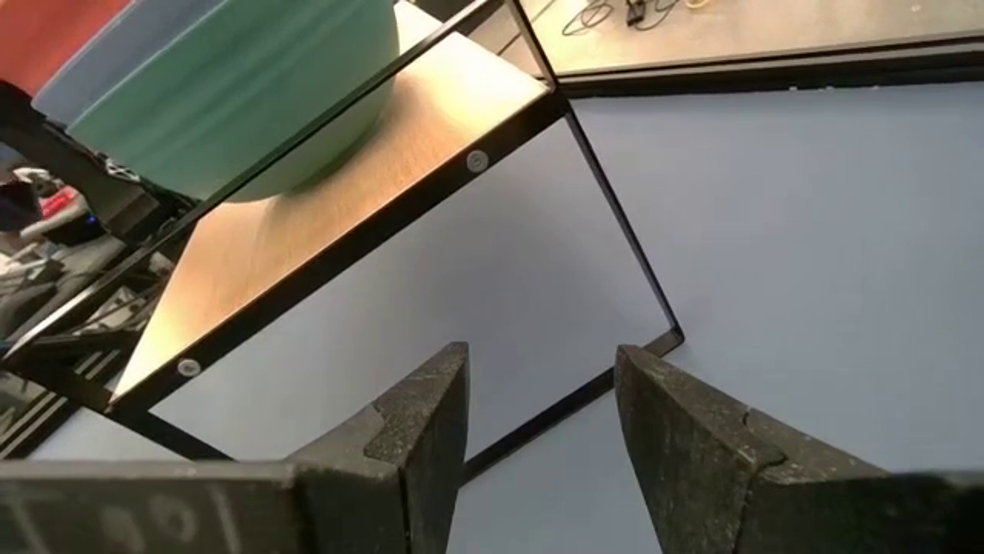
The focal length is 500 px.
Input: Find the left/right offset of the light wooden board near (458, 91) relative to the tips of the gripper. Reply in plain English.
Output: Laterally, the light wooden board near (458, 91) lies away from the gripper tips by 3.0 centimeters to the left.
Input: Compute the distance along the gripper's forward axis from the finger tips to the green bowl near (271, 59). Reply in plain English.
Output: Counting only the direction the gripper points, the green bowl near (271, 59) is ahead of the jaw tips by 9.7 centimeters.
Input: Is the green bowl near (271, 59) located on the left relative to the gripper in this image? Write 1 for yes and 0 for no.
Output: 1
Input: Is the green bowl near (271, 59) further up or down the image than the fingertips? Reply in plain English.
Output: The green bowl near (271, 59) is further up in the image.
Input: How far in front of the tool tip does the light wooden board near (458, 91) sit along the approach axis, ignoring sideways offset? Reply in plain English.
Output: The axial distance from the jaws to the light wooden board near (458, 91) is 14.0 centimeters.
